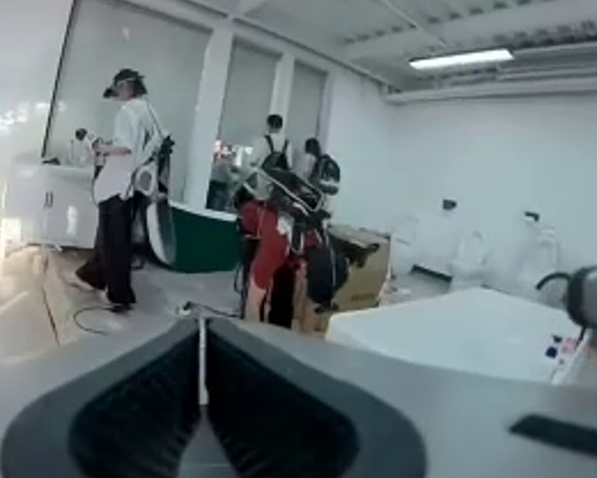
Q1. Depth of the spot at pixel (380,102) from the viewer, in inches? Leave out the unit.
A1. 200.1

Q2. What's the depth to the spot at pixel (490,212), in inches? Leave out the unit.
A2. 178.0

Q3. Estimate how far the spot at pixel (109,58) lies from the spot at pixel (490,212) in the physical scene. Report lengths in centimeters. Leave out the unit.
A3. 493.5

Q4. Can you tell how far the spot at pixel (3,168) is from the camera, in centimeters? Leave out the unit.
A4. 230.0

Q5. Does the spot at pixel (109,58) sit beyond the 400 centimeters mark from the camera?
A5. nope

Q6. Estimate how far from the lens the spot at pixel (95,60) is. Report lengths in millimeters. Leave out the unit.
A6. 2670

